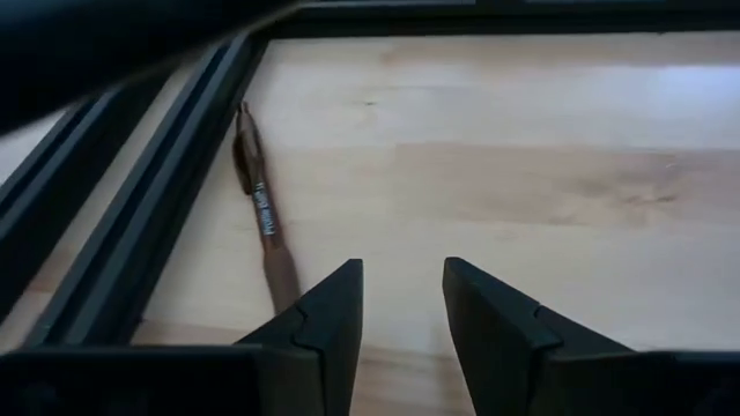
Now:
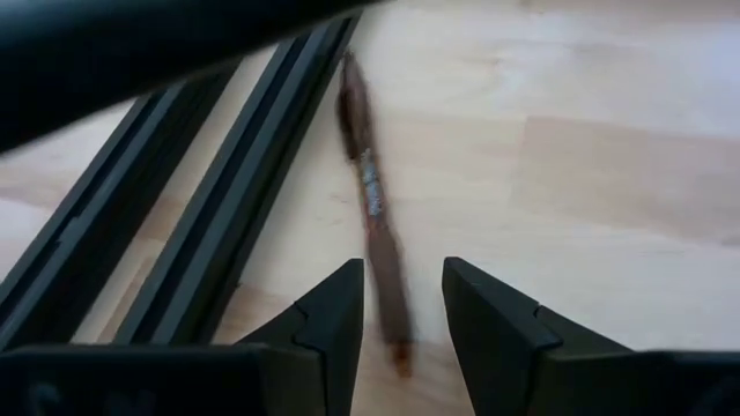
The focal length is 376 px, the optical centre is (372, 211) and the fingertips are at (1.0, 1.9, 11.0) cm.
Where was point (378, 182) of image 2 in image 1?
[272, 207]
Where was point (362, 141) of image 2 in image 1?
[257, 175]
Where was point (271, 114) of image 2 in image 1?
[171, 154]
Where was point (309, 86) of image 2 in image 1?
[207, 133]
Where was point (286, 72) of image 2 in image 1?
[184, 119]
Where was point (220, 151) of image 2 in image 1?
[124, 184]
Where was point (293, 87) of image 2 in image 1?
[190, 132]
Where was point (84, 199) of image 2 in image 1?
out of view
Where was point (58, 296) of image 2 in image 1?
out of view
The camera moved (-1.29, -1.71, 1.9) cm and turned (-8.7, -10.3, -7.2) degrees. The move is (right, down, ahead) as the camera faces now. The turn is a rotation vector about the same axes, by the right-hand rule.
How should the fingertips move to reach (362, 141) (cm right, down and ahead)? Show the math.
Same point in image 1: (257, 175)
Lens distortion: small
With the camera's turn undone = (257, 175) rotated by (8.7, 10.3, 7.2) degrees = (334, 109)
Disparity in y = 109 − 141 = -32 px
Pixels from centre = 109 − 211 = -102 px
Depth = (focal length × move down − pixels from centre × move ahead) ÷ disparity = (376 × (-1.71) − (-102) × 1.9) ÷ (-32) = (-642.96 − (-193.8)) ÷ (-32) = -449.16 ÷ (-32) = 14.0 cm
Right of the camera = (x − centre x) × depth ÷ focal length = (362 − 372) × 14.0 ÷ 376 = -0.4 cm
Down from the camera = (y − centre y) × depth ÷ focal length = (141 − 211) × 14.0 ÷ 376 = -2.6 cm
Offset = (right, down, depth) − fingertips = (-0.4, -2.6, 14.0) − (1.0, 1.9, 11.0) = (-1.4, -4.5, 3.0) cm
Would the fingertips close on that exact spot? no
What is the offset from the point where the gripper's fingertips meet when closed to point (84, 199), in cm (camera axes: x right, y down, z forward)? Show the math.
Same point in image 1: out of view, so can't triangulate
Estimated depth ≈ 14.5 cm
Right of the camera ≈ -11.3 cm
Down from the camera ≈ -0.5 cm
Offset = (right, down, depth) − fingertips = (-11.3, -0.5, 14.5) − (1.0, 1.9, 11.0) = (-12.3, -2.4, 3.5) cm
Would the fingertips close on that exact spot? no
